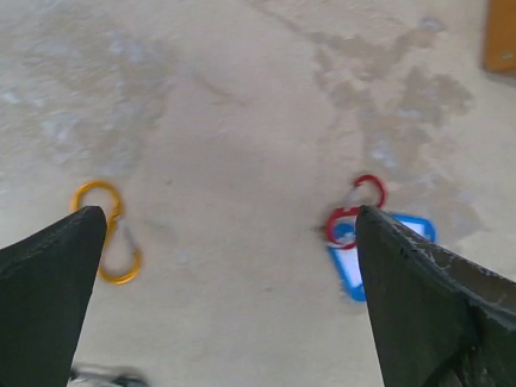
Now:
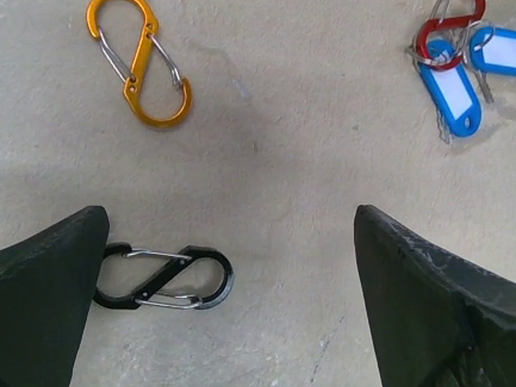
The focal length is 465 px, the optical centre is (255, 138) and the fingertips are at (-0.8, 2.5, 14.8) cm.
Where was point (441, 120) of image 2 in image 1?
[343, 287]
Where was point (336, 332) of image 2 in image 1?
out of view
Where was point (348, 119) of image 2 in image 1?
[264, 282]
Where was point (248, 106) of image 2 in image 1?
[185, 269]
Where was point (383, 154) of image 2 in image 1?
[290, 311]
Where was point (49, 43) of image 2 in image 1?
[43, 217]
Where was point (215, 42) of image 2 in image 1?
[165, 220]
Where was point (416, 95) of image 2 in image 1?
[323, 266]
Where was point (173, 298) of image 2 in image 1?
out of view
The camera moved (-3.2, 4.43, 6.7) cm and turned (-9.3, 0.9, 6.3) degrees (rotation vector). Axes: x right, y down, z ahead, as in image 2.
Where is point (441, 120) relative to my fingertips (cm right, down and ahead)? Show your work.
Same point in image 1: (343, 287)
Lens distortion: small
Without the rotation = (343, 287) rotated by (9.3, -0.9, -6.3) degrees = (344, 197)
Shift in x = 344 − 441 = -97 px
Pixels from centre = 344 − 255 = 89 px
Depth = (focal length × move right − pixels from centre × move ahead) ÷ shift = (465 × (-3.2) − 89 × 6.7) ÷ (-97) = (-1488 − 596.3) ÷ (-97) = -2084.3 ÷ (-97) = 21.5 cm
Right of the camera = (x − centre x) × depth ÷ focal length = (441 − 255) × 21.5 ÷ 465 = 8.6 cm
Down from the camera = (y − centre y) × depth ÷ focal length = (120 − 138) × 21.5 ÷ 465 = -0.8 cm
Offset = (right, down, depth) − fingertips = (8.6, -0.8, 21.5) − (-0.8, 2.5, 14.8) = (9.4, -3.3, 6.7) cm
If I closed now, would that point be between the fingertips? no
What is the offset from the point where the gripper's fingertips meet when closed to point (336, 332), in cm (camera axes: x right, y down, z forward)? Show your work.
Same point in image 1: out of view, so can't triangulate
Depth ≈ 19.2 cm
Right of the camera = (x − centre x) × depth ÷ focal length = (336 − 255) × 19.2 ÷ 465 = 3.3 cm
Down from the camera = (y − centre y) × depth ÷ focal length = (332 − 138) × 19.2 ÷ 465 = 8.0 cm
Offset = (right, down, depth) − fingertips = (3.3, 8.0, 19.2) − (-0.8, 2.5, 14.8) = (4.1, 5.5, 4.4) cm
If I closed now, would that point be between the fingertips? no
